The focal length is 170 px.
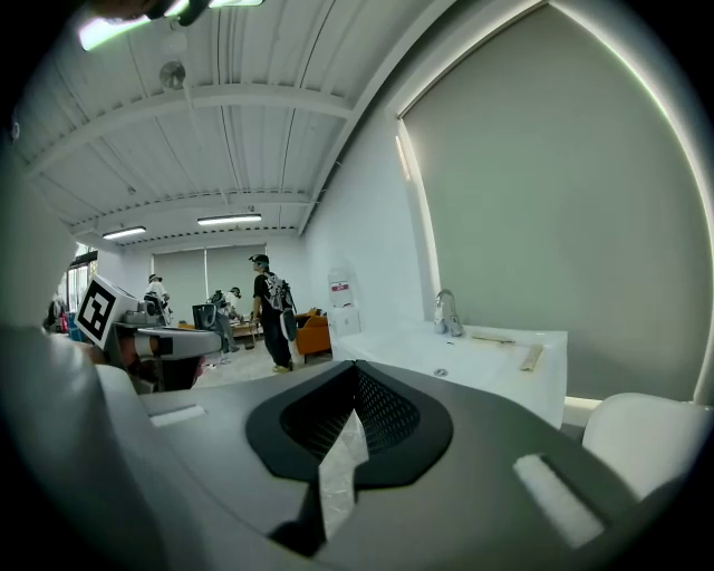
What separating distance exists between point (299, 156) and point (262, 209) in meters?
1.666

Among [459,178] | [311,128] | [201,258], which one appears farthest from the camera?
[201,258]

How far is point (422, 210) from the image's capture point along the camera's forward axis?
112.2cm

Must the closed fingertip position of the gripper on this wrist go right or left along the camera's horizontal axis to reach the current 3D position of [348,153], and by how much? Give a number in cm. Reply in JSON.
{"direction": "left", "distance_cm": 11.0}

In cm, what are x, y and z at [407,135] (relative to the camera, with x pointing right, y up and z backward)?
(41.7, 122.3, -113.2)

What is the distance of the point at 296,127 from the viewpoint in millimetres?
1421

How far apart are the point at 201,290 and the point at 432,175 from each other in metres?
5.042

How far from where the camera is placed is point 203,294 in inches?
129.83

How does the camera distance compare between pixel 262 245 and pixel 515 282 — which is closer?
pixel 515 282

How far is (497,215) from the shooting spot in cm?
70.5

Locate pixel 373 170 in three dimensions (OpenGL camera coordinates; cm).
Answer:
(13.7, 101.4, -138.6)

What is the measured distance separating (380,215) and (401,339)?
98.5cm

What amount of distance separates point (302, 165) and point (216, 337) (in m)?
2.701

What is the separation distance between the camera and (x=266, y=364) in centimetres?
239.2

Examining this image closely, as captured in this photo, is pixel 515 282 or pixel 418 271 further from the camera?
pixel 418 271

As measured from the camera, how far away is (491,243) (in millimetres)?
758

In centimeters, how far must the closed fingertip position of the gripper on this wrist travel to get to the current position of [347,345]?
86.2

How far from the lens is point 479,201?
0.777m

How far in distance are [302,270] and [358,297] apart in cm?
274.4

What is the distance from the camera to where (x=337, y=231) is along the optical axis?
223.3cm

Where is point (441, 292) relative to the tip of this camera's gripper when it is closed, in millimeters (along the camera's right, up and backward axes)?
(396, -5, -637)

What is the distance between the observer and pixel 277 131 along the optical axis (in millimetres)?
1393

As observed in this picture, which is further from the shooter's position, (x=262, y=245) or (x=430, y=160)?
(x=262, y=245)

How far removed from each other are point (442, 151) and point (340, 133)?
114.5 cm

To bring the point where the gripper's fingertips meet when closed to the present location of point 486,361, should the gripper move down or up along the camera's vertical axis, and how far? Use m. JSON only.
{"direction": "down", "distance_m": 0.295}

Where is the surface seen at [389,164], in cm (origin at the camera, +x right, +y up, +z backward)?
(25.3, 92.7, -118.2)

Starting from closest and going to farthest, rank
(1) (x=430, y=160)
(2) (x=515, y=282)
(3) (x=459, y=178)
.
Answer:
(2) (x=515, y=282), (3) (x=459, y=178), (1) (x=430, y=160)
